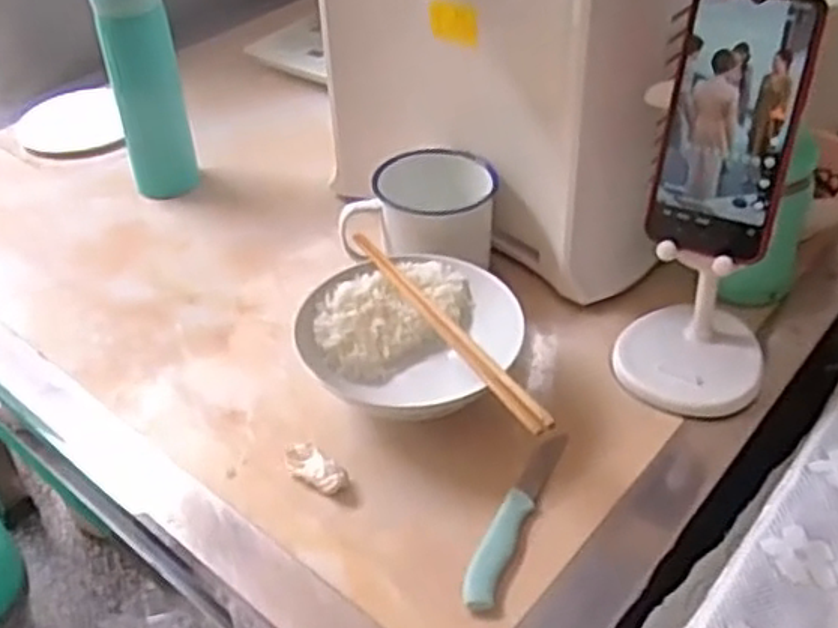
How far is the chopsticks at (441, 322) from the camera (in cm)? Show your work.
Edges: (353, 236), (548, 432)
Physical size across the line of sight ≈ 18.6 cm
Size in the image = √((548 - 353)² + (432 - 236)²) = 276 px
Focal length ≈ 890 px
Distance from the camera = focal length · physical size / size in the image = 890 · 18.6 / 276 = 60.0 cm
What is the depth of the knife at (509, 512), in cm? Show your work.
Edges: (550, 431), (470, 612)
Physical size across the line of sight ≈ 12.1 cm
Size in the image = √((550 - 470)² + (612 - 431)²) = 198 px
Distance from the camera = focal length · physical size / size in the image = 890 · 12.1 / 198 = 54.4 cm
